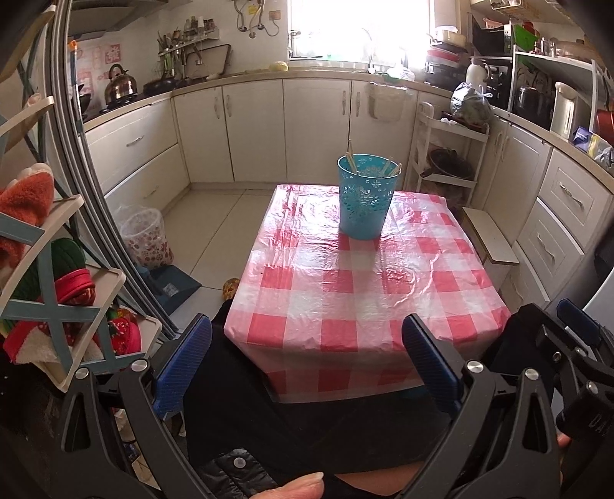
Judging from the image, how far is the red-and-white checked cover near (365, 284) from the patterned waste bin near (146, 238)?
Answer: about 92.0 cm
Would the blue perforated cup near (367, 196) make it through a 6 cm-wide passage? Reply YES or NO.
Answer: NO
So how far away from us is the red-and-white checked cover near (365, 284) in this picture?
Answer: about 42.1 cm
